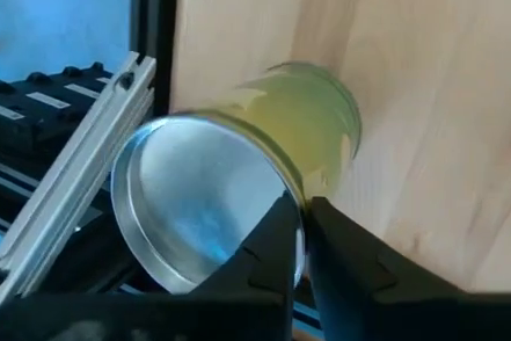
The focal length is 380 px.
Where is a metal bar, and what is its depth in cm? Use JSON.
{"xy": [75, 189], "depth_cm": 19.4}
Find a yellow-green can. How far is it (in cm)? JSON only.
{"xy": [307, 131], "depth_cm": 12.6}
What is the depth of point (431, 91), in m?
0.167
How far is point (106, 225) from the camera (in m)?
0.238
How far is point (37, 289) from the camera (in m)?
0.192
